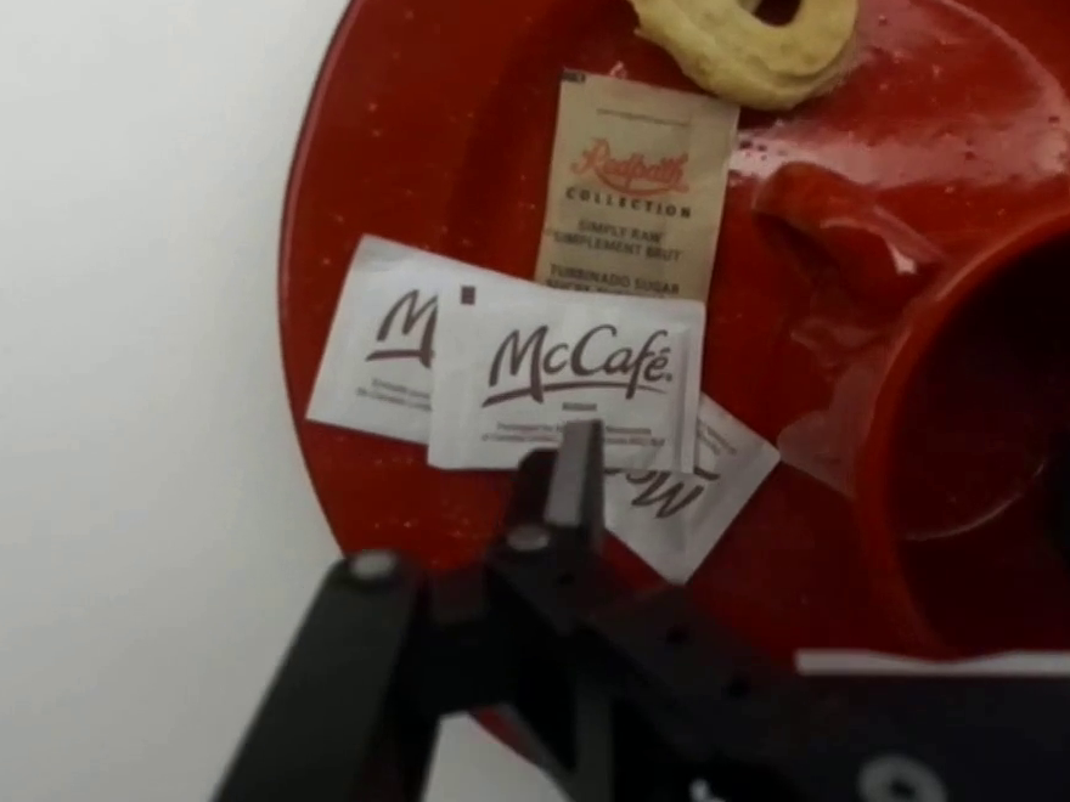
Prompt: Estimate the brown packet's real width, not how big it looks in the image.
Response: 4.1 cm

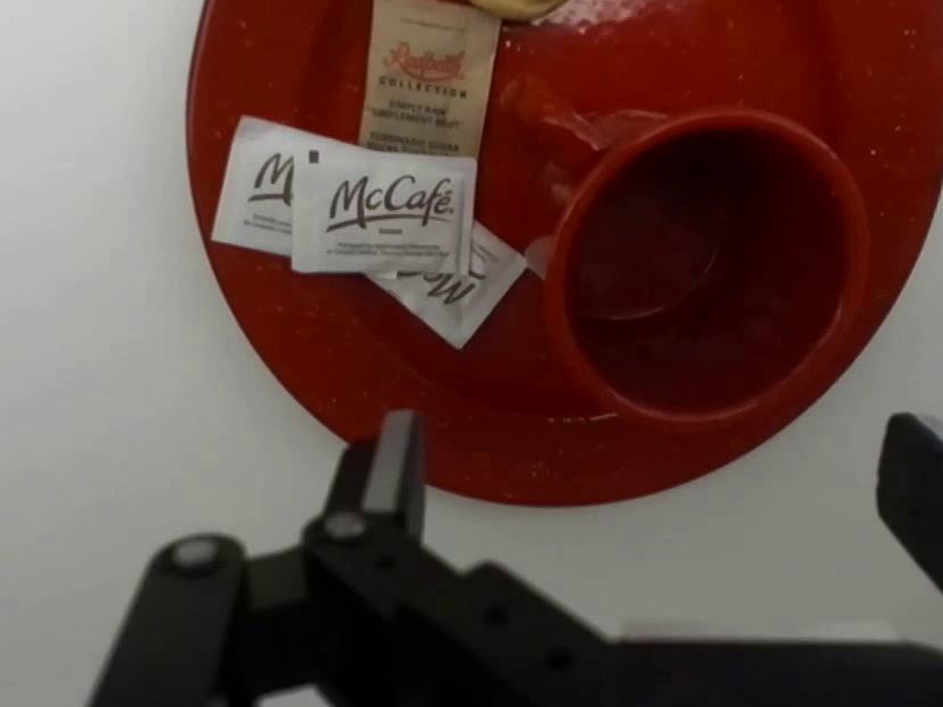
Prompt: Estimate the red cup's real width, not how big it looks in the image.
Response: 9.2 cm

